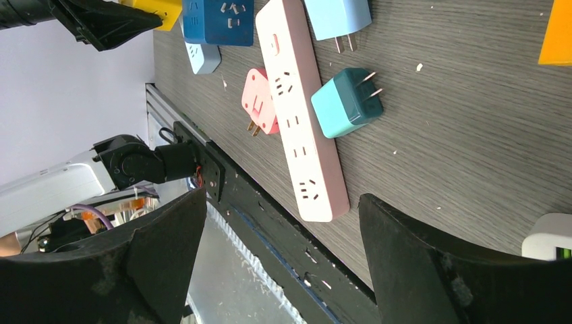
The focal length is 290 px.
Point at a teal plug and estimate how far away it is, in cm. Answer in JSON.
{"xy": [346, 102], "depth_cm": 21.5}
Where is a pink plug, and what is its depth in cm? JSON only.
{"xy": [257, 102], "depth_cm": 32.4}
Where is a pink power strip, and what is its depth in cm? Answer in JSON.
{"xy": [312, 158], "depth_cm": 25.2}
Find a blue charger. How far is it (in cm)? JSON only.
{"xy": [219, 19], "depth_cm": 30.3}
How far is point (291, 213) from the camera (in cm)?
34.0
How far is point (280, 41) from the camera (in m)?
0.256
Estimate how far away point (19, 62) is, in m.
0.552
